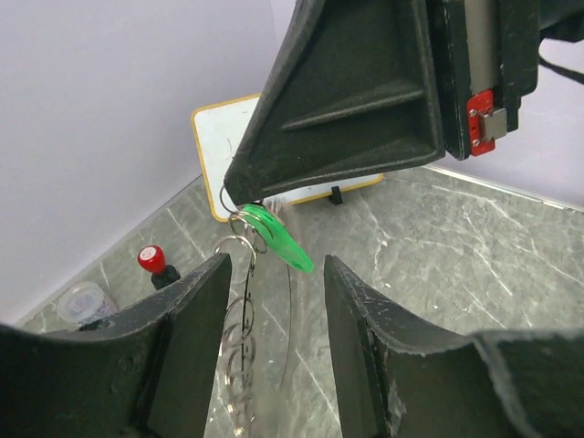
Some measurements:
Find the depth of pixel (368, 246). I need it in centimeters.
54.8 cm
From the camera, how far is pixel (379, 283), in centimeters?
50.2 cm
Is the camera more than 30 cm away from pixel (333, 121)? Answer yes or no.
no
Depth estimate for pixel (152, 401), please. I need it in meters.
0.070 m
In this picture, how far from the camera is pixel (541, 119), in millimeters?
540 mm
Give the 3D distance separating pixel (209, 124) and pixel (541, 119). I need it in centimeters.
53.3 cm
